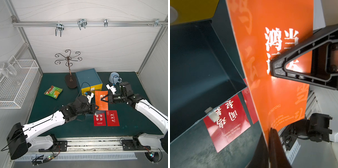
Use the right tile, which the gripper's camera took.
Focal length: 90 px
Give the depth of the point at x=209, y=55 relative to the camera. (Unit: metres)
0.273 metres
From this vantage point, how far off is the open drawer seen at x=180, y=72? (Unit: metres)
0.235 metres
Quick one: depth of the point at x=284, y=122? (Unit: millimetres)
116 millimetres
